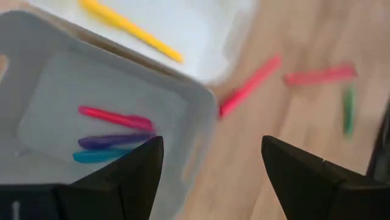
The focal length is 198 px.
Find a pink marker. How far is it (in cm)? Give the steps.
Location: (115, 117)
Opposite edges: (79, 107), (152, 126)
Size in pixels = sqrt((152 - 79)^2 + (126 - 107)^2) = 75 px
Actual size: about 8.8 cm
Distance = focal length * actual size / size in pixels = 198 * 8.8 / 75 = 23.2 cm
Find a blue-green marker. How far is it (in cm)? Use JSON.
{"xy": [97, 156], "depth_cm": 23.5}
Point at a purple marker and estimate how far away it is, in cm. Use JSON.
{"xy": [113, 141], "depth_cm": 23.8}
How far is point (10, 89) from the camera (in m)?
0.19
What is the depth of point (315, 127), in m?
0.32
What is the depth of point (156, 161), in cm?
9.1
